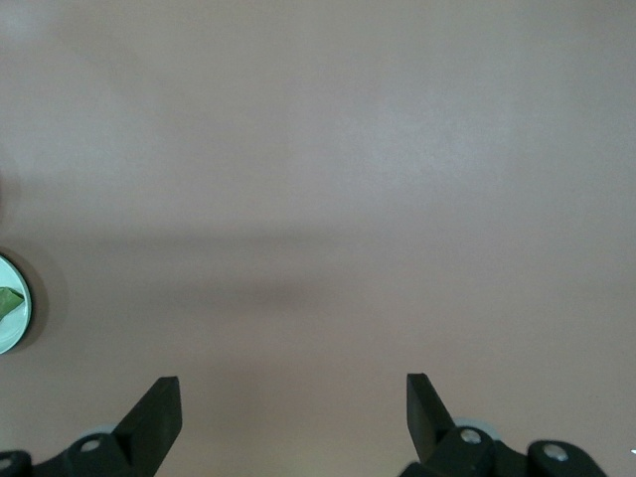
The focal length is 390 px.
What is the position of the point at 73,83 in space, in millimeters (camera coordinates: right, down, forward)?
(-394, -249, 606)

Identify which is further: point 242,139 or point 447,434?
point 242,139

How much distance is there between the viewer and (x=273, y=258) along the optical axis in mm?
627

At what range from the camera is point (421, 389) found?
13.3 centimetres

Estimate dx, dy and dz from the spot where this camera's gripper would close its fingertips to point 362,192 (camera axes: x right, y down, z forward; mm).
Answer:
(76, -134, 435)

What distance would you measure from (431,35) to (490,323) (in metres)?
0.451

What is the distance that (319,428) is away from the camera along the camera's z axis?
0.668 meters

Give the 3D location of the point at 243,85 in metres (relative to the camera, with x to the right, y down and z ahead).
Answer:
(-0.117, -0.236, 0.587)

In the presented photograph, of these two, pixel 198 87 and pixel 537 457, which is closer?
pixel 537 457

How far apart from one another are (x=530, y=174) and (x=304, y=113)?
0.354 meters

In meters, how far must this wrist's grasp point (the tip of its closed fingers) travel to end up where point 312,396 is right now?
0.537

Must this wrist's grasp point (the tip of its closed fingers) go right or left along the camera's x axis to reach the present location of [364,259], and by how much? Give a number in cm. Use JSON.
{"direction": "right", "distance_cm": 8.1}

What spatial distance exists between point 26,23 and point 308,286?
60.5cm

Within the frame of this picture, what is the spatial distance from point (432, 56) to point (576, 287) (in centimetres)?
42.0

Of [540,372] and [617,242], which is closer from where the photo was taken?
[617,242]

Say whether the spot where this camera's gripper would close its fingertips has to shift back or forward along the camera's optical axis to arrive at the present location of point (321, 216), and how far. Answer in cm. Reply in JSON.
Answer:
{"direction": "forward", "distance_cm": 44.6}

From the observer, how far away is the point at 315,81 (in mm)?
579

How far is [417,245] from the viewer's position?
1.988ft

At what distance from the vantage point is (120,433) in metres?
0.114

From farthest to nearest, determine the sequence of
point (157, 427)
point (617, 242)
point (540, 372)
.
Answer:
point (540, 372) > point (617, 242) > point (157, 427)

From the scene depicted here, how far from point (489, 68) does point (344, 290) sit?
1.310 feet

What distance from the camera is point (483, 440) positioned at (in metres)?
0.101

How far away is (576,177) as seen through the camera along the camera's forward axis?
0.572 metres

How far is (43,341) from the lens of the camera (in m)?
0.681

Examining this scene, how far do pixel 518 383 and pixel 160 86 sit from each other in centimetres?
74.7

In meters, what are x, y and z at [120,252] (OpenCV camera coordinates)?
(-0.337, 0.022, 0.645)

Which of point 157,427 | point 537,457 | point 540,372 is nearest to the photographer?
point 537,457
